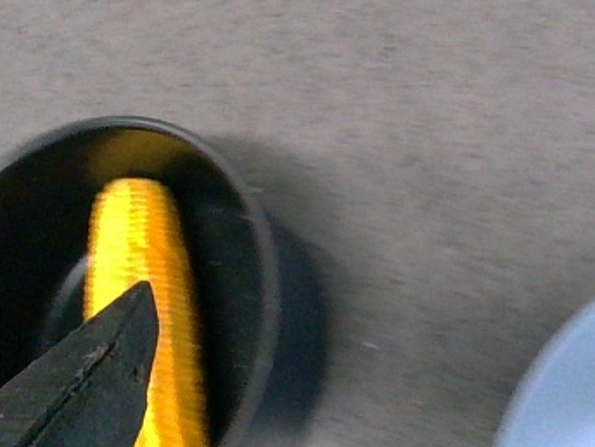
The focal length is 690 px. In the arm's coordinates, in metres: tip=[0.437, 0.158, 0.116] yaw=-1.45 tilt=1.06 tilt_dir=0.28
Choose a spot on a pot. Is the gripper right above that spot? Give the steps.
Pot: at (275, 319)
Spot straight below the gripper: (515, 443)
Error right in the picture: about -0.074 m
Error up in the picture: about 0.035 m
Picture right, in the arm's axes = (cos(yaw), sin(yaw)) = (cos(-1.45), sin(-1.45)) = (0.121, -0.993)
Picture up, in the arm's axes = (-sin(yaw), cos(yaw)) = (0.993, 0.121)
Move = error right * picture right + error up * picture up = -0.074 * (0.121, -0.993) + 0.035 * (0.993, 0.121) = (0.026, 0.078) m
Goal = tip + move = (0.437, 0.158) + (0.026, 0.078) = (0.463, 0.236) m
Distance to move = sqrt(0.026^2 + 0.078^2) = 0.082 m
Lined up (within 0.02 m)? 0.082 >= 0.02, so no
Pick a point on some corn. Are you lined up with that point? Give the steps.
Corn: at (175, 388)
Spot straight below the gripper: (515, 443)
Error right in the picture: about -0.136 m
Error up in the picture: about 0.023 m
Picture right, in the arm's axes = (cos(yaw), sin(yaw)) = (cos(-1.45), sin(-1.45)) = (0.121, -0.993)
Picture up, in the arm's axes = (-sin(yaw), cos(yaw)) = (0.993, 0.121)
Move = error right * picture right + error up * picture up = -0.136 * (0.121, -0.993) + 0.023 * (0.993, 0.121) = (0.006, 0.138) m
Goal = tip + move = (0.437, 0.158) + (0.006, 0.138) = (0.443, 0.296) m
Distance to move = sqrt(0.006^2 + 0.138^2) = 0.138 m
Lined up (within 0.02 m)? 0.138 >= 0.02, so no
